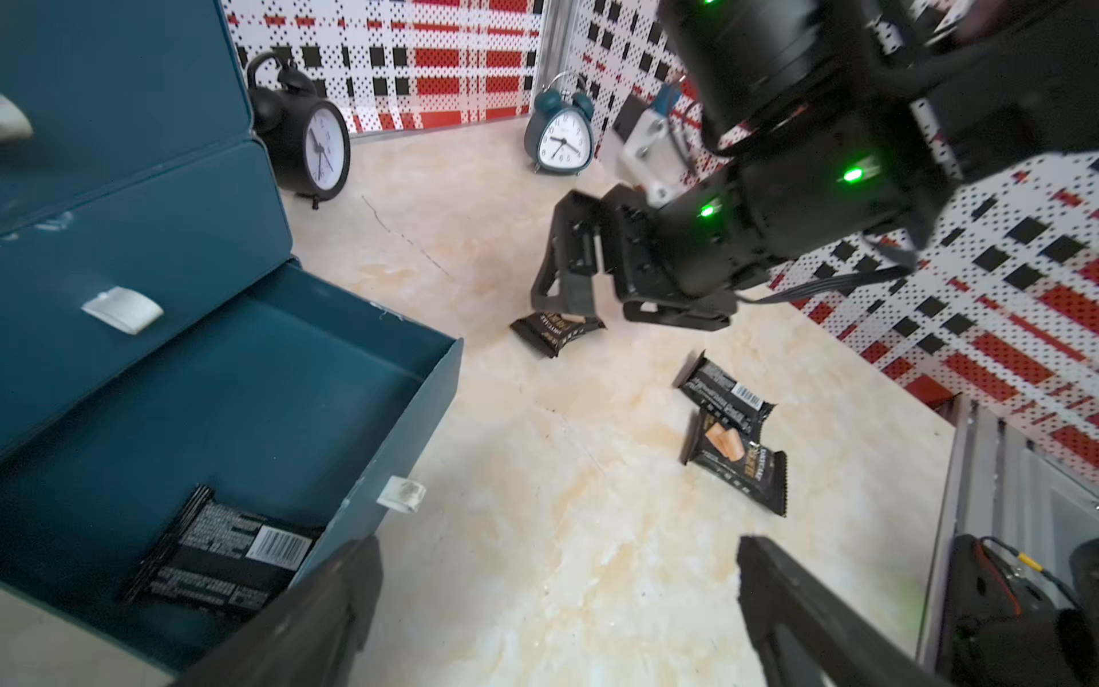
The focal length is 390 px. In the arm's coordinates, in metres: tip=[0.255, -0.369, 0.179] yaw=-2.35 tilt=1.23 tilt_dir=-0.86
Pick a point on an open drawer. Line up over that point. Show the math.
Open drawer: pixel (404, 417)
Where the gripper would land: (487, 650)
Error right in the image ~ -0.064 m
Error up in the image ~ 0.087 m
Image right, in the arm's axes = (cos(yaw), sin(yaw)) = (cos(-2.35), sin(-2.35)) = (-0.703, -0.711)
Image up, in the arm's axes = (-sin(yaw), cos(yaw)) = (0.711, -0.703)
Move = error right * image right + error up * image up = -0.064 * (-0.703, -0.711) + 0.087 * (0.711, -0.703) = (0.107, -0.016) m
Target = tip + move = (0.255, -0.369) + (0.107, -0.016) = (0.362, -0.385) m
Length of the move = sqrt(0.107**2 + (-0.016)**2) = 0.108 m
Lined up before the move (within 0.02 m)? 0.108 >= 0.02, so no
